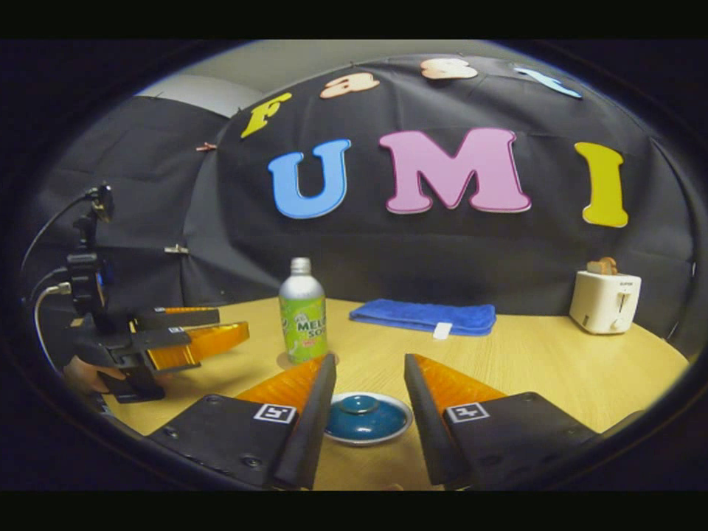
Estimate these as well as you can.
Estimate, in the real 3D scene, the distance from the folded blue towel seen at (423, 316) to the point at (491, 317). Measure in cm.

Roughly 17.3 cm in a straight line.

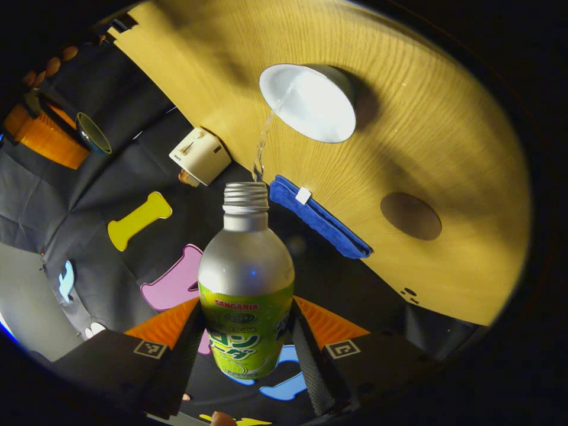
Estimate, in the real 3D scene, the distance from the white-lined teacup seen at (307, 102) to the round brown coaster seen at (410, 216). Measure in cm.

Roughly 20.3 cm in a straight line.

